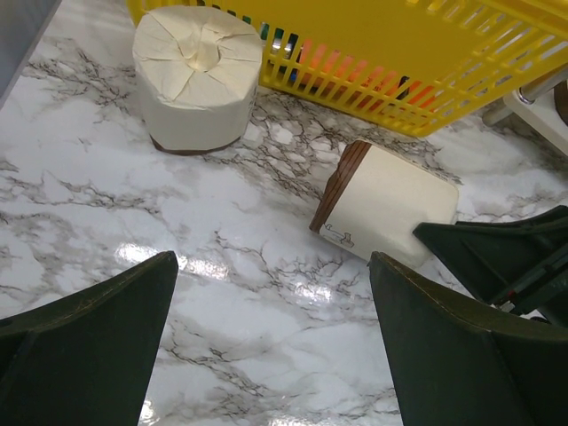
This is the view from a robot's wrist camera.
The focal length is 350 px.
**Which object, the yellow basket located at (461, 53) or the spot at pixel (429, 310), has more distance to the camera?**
The yellow basket located at (461, 53).

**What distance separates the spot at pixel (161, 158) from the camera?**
384 mm.

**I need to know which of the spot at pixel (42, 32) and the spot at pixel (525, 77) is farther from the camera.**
The spot at pixel (42, 32).

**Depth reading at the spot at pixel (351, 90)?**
398 mm.

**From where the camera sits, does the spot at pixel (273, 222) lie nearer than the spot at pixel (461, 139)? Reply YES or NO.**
YES.

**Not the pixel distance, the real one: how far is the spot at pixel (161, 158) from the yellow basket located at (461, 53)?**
315 mm.

